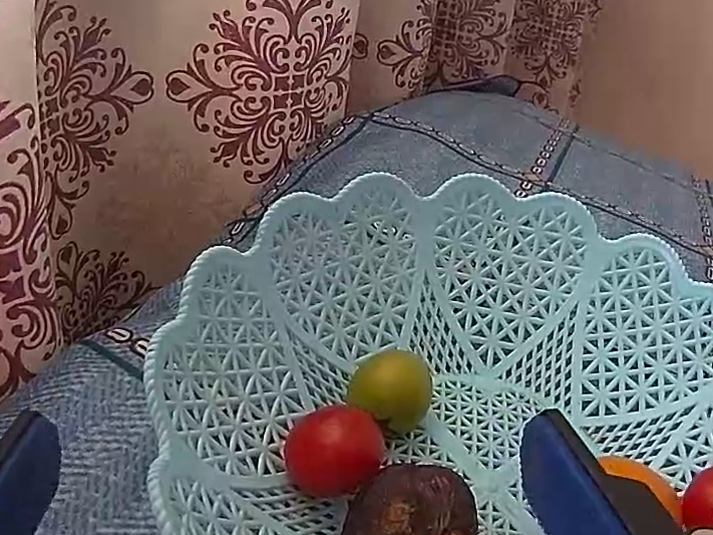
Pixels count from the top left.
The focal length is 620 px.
Query: is the red tomato at (333, 446) thinner than 0.04 m across
Write 1 for yes and 0 for no.
Result: 1
Query: So how far away from us is the light blue lattice basket in this picture (metres)? Answer in a sentence.
Result: From the lens, the light blue lattice basket is about 0.238 m away.
